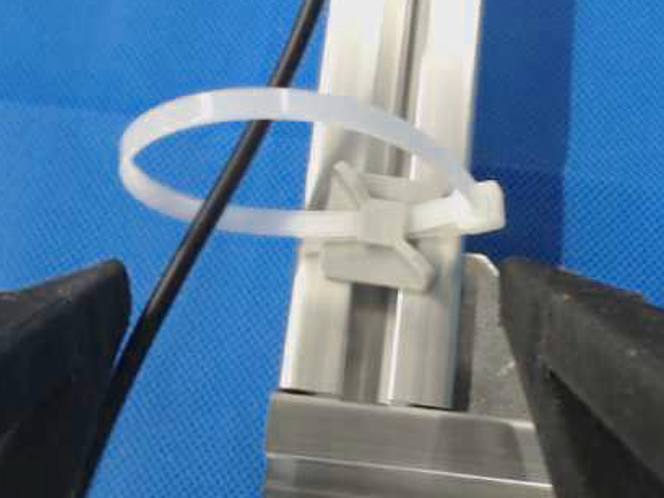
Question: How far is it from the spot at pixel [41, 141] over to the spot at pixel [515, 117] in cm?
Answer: 10.0

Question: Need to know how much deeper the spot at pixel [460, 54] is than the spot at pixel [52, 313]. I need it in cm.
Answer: 7.5

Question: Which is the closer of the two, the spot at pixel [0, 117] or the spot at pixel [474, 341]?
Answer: spot at pixel [474, 341]

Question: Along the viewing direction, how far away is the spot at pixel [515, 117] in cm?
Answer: 22.1

